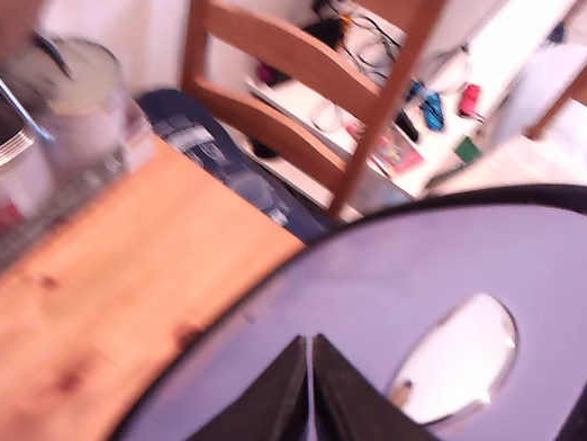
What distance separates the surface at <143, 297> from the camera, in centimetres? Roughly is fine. 49 centimetres
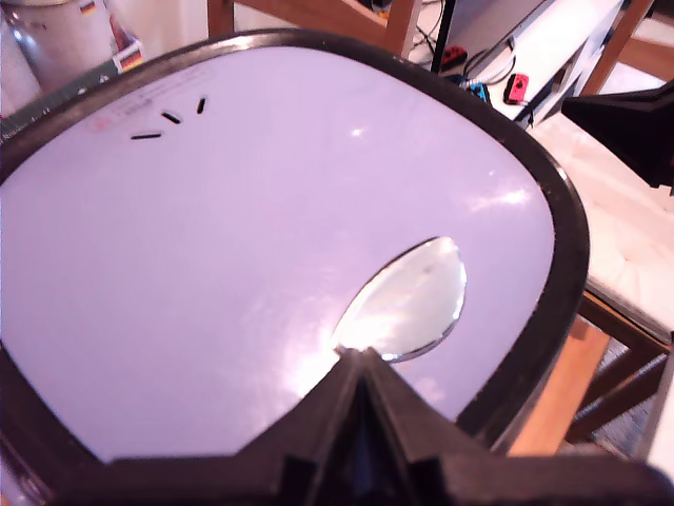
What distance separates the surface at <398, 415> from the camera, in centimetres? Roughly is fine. 9 centimetres
